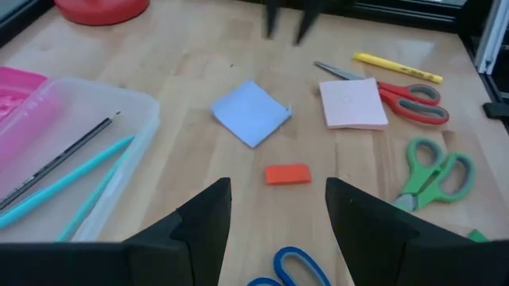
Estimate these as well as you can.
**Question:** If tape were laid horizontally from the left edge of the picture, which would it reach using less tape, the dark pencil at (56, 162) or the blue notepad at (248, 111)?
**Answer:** the dark pencil

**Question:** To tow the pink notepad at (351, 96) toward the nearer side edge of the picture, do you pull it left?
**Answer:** no

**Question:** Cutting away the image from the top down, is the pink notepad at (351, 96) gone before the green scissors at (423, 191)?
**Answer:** yes

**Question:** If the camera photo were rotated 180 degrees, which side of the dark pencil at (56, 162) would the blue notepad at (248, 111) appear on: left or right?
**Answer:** left

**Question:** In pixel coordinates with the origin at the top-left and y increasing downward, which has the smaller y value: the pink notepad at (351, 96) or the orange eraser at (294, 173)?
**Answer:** the pink notepad

